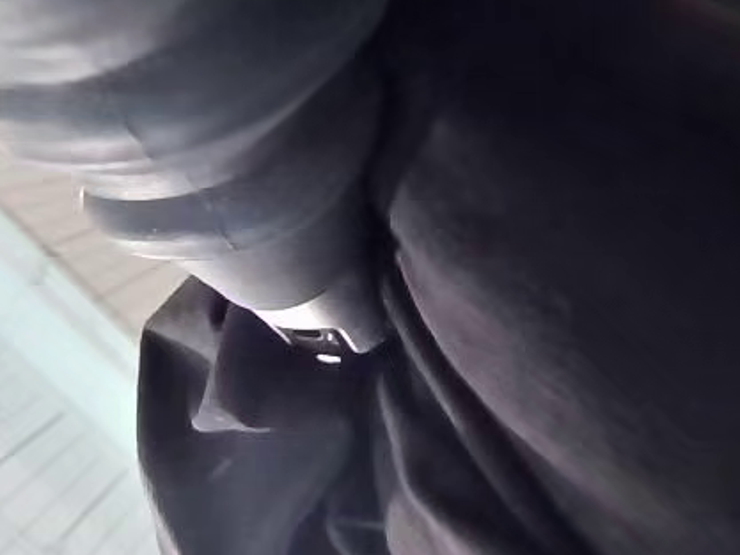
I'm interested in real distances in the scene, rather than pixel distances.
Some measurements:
Based on this photo, what's the distance between the point at [648, 70] and the point at [526, 332]? Round it.
Answer: Just about 0.03 metres.
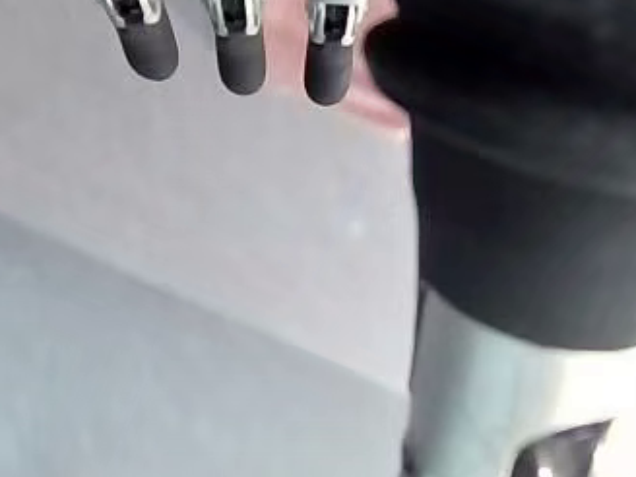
Based on this photo, what's the distance between the point at [30, 293] and the point at [12, 466]? Round it.
Answer: Just about 0.35 metres.
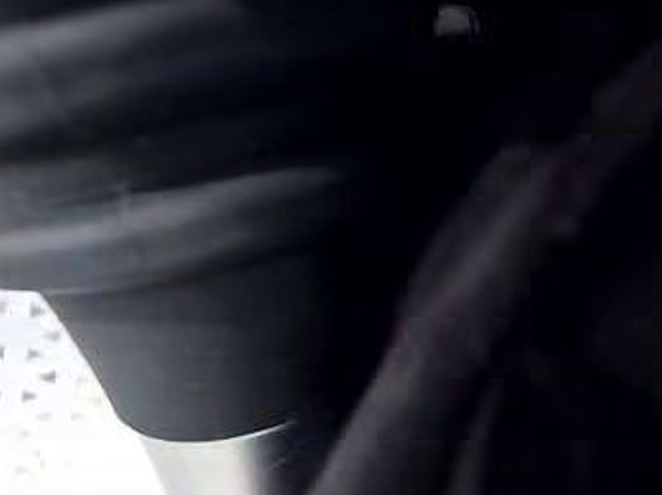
Based on this photo, what's the distance between the point at [22, 358] and the point at [217, 12]? Round it.
Answer: Just about 0.20 metres.
